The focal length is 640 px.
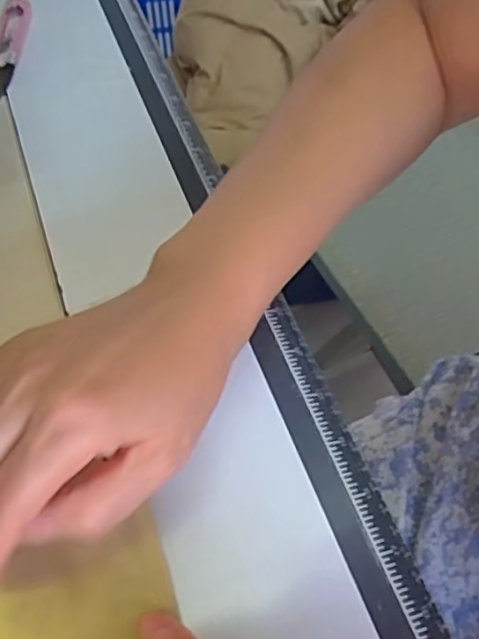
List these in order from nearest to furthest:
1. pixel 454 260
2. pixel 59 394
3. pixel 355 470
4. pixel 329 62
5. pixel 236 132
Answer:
1. pixel 59 394
2. pixel 355 470
3. pixel 329 62
4. pixel 454 260
5. pixel 236 132

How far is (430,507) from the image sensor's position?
423mm

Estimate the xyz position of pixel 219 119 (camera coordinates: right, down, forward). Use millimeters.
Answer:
(-27, -269, 868)

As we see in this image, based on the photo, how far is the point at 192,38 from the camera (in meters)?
0.86

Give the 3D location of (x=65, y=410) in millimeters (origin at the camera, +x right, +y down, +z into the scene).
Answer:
(-56, 29, 205)

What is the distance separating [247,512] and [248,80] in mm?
733

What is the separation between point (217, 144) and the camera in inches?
33.57

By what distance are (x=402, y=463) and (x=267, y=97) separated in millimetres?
615

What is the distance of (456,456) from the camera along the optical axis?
0.42 metres

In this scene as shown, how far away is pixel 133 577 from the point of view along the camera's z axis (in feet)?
0.82

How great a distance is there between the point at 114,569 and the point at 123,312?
0.10m

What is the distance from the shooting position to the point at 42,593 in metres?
0.24

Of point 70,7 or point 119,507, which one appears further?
point 70,7

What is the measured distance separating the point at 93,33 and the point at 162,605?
39.4 cm

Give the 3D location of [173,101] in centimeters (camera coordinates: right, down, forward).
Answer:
(-4.4, -14.2, 42.1)

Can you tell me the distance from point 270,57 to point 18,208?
61.3 cm

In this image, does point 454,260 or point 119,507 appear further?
point 454,260

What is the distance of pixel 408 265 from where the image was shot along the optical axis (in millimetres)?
707

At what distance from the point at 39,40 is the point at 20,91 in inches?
1.94

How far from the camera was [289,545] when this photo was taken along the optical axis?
0.878 feet

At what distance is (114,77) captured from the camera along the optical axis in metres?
0.44

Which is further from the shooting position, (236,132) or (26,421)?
(236,132)

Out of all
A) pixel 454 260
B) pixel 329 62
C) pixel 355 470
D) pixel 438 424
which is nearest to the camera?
pixel 355 470
